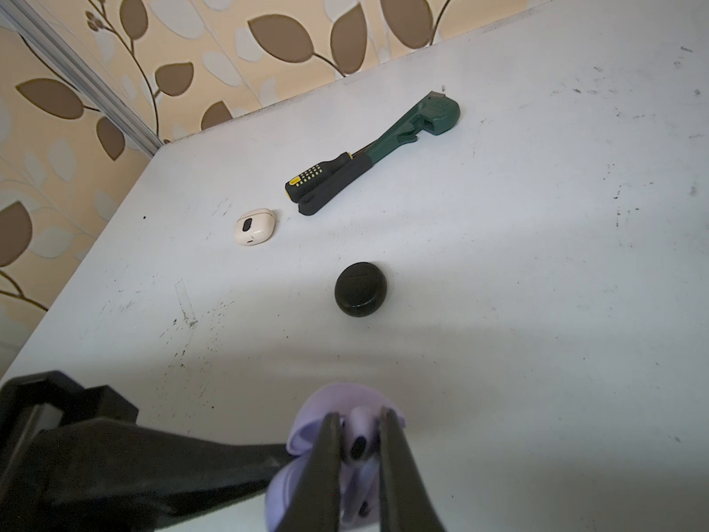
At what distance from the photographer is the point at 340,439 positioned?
8.3 cm

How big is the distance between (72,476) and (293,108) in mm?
573

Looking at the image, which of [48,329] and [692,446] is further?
[48,329]

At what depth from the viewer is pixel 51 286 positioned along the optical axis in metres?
0.557

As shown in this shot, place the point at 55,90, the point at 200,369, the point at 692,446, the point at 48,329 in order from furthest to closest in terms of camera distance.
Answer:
the point at 55,90, the point at 48,329, the point at 200,369, the point at 692,446

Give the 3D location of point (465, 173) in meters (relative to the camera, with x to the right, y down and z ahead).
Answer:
(0.118, -0.092, 0.312)

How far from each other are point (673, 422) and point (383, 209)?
260 millimetres

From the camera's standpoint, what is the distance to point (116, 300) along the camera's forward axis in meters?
0.436

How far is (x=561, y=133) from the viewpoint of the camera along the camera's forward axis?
0.293 meters

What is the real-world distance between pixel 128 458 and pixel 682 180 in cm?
37.0

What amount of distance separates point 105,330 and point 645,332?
564 millimetres

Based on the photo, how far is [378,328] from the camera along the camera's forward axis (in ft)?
0.851

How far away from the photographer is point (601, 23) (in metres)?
0.357

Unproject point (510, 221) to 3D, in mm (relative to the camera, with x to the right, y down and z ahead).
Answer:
(139, -37, 264)

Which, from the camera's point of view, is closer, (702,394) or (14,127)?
(702,394)

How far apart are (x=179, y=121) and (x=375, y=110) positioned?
0.511 m

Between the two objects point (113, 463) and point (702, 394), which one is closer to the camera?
point (113, 463)

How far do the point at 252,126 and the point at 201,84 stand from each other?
0.526ft

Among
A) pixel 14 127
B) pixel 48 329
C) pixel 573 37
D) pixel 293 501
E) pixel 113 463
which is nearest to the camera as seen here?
pixel 293 501

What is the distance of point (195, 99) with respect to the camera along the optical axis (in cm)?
64.1

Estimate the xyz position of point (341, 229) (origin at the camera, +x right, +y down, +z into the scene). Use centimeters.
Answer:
(-1.3, -3.9, 33.8)

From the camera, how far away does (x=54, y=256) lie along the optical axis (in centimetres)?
56.4

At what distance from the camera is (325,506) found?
0.061 metres
